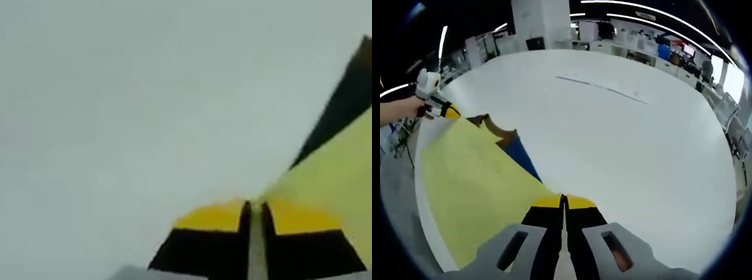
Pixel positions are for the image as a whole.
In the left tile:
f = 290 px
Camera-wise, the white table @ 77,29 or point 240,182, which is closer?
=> point 240,182
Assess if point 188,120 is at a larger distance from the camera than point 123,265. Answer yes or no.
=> Yes.
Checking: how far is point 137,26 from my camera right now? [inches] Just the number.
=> 7.7
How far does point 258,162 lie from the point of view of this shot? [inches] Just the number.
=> 5.7
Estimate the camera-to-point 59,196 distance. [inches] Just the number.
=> 5.8
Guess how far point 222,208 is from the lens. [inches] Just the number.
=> 4.3
